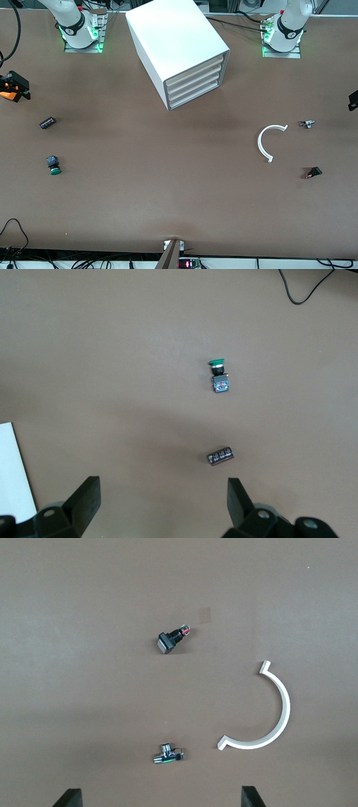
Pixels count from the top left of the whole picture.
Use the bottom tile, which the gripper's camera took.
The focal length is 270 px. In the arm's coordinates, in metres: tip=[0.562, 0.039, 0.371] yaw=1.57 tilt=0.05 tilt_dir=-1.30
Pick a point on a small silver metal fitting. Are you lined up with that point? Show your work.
Small silver metal fitting: at (168, 755)
Spot straight below the gripper: (184, 703)
Offset right in the image ≈ -0.035 m
Offset up in the image ≈ -0.102 m
Image right, in the arm's axes = (cos(yaw), sin(yaw)) = (cos(1.57), sin(1.57)) = (0.001, 1.000)
Image up, in the arm's axes = (-sin(yaw), cos(yaw)) = (-1.000, 0.001)
Move = offset right * image right + offset up * image up = -0.035 * (0.001, 1.000) + (-0.102) * (-1.000, 0.001) = (0.102, -0.035) m
Target = tip + move = (0.562, 0.039) + (0.102, -0.035) = (0.664, 0.004) m
Length of the move = sqrt(0.102^2 + (-0.035)^2) = 0.108 m
Lined up (within 0.02 m)? 0.108 >= 0.02, so no
